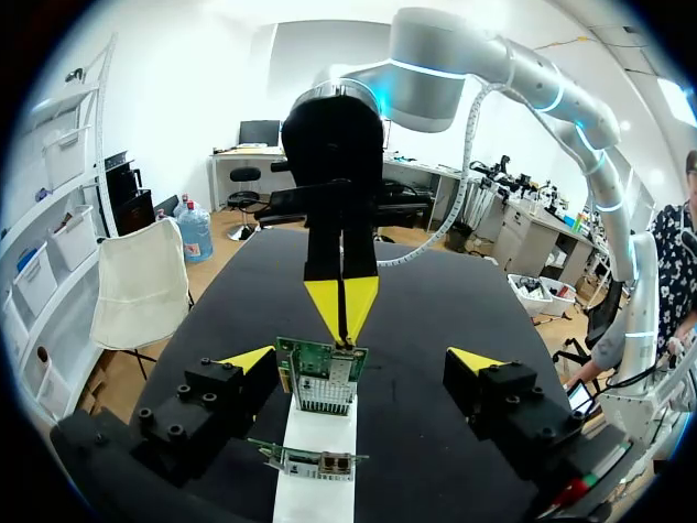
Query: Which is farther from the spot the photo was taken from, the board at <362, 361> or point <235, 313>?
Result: point <235, 313>
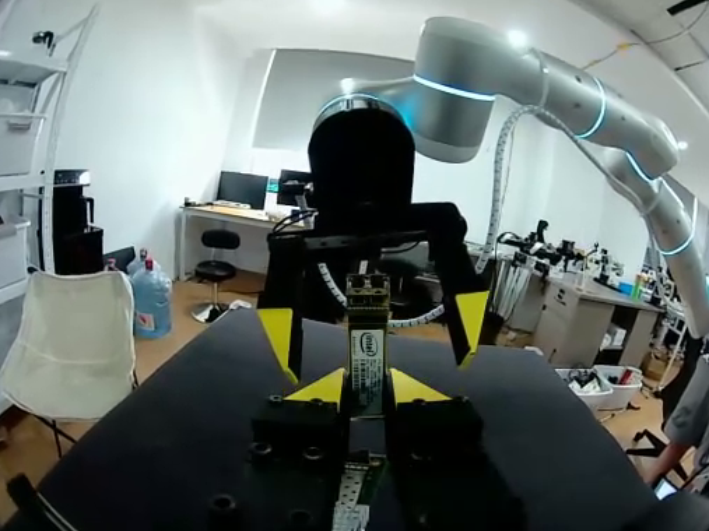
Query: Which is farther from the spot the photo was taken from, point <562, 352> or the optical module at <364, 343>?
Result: point <562, 352>
